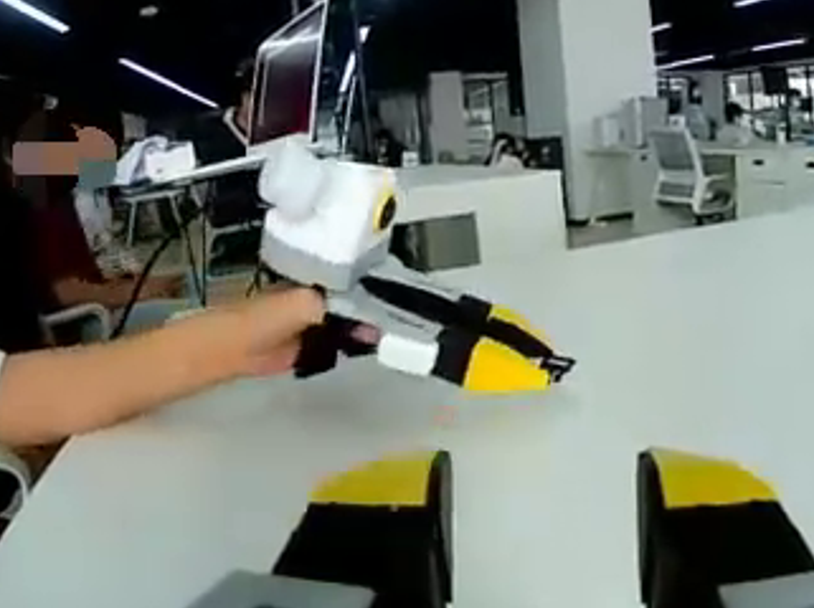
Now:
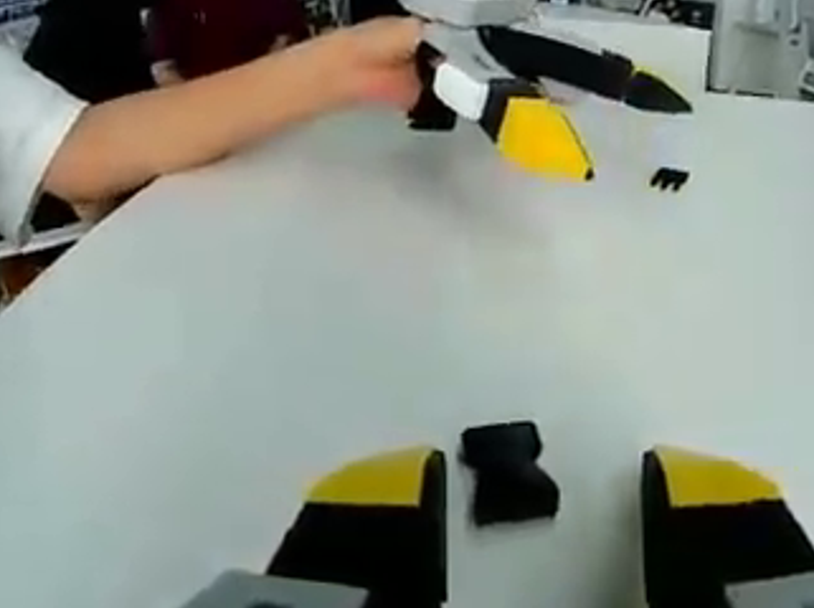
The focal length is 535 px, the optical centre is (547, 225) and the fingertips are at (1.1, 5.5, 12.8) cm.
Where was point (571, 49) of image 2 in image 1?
[434, 296]
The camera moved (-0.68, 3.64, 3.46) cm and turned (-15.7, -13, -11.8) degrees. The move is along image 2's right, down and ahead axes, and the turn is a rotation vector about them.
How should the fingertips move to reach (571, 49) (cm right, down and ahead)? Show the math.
Same point in image 1: (434, 296)
Lens distortion: too large to triangulate
Depth by eye ≈ 32.6 cm
Right of the camera ≈ 1.5 cm
Down from the camera ≈ -11.2 cm
Offset = (right, down, depth) - fingertips = (1.5, -11.2, 32.6) - (1.1, 5.5, 12.8) = (0.4, -16.7, 19.8) cm
Would closing now pinch that exact spot? no
